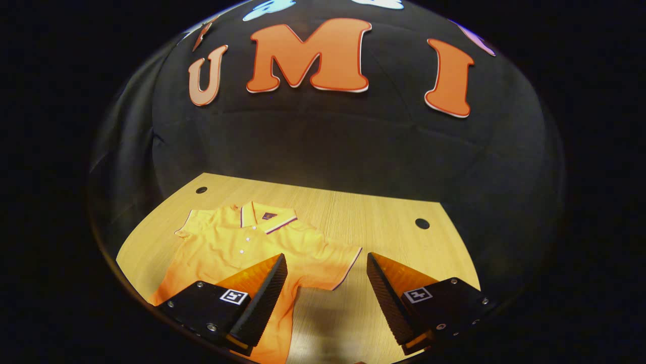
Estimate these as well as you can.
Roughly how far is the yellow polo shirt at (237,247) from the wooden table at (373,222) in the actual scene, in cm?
Best guess: 36.8 cm.
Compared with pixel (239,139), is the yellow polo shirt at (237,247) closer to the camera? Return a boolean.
true
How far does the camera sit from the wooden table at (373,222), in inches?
About 17.2 in.
